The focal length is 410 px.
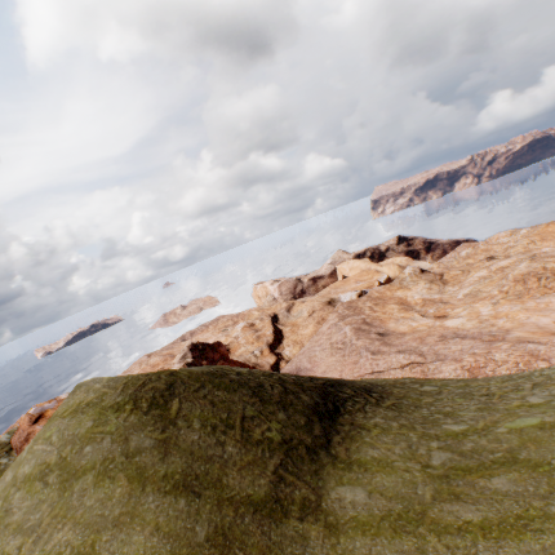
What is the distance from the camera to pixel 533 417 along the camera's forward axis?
57.0 feet

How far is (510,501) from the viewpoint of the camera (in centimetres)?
1206

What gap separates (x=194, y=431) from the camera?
1529 cm

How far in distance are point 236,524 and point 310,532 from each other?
2.15 meters

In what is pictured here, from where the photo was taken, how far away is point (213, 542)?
1106 centimetres

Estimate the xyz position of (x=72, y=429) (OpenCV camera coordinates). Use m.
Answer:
(-8.42, 6.30, 15.72)

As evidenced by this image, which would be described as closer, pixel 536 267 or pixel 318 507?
pixel 318 507

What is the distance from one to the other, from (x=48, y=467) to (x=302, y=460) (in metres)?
9.64

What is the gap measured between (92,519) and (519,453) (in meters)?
14.3

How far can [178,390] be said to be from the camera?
17.6m

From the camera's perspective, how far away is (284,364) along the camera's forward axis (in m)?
51.8

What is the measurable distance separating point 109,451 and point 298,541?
7.48m

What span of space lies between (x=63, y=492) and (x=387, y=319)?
38321mm

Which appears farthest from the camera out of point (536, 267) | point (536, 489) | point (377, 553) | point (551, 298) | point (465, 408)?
point (536, 267)

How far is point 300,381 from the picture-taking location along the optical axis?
2174 centimetres

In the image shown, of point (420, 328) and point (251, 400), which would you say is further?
point (420, 328)

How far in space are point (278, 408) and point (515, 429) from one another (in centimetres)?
915

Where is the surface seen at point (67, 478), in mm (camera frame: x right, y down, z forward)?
(-7629, 7351, 13751)

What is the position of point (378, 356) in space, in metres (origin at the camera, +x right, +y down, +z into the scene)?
(8.56, 7.16, 36.48)

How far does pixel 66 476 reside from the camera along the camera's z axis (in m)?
13.8

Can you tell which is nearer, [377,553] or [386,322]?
[377,553]

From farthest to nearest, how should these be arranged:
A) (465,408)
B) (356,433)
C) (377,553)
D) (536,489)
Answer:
(465,408)
(356,433)
(536,489)
(377,553)

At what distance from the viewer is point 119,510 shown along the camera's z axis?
12060mm
